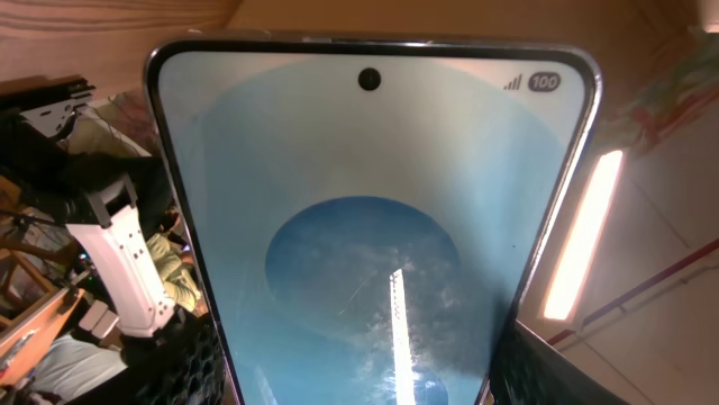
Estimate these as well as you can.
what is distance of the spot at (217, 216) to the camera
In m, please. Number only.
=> 0.07
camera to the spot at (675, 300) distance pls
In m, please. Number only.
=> 1.58
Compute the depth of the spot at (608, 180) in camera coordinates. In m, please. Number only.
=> 1.66
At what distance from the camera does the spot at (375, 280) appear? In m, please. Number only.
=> 0.08
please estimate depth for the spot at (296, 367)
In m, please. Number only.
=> 0.09
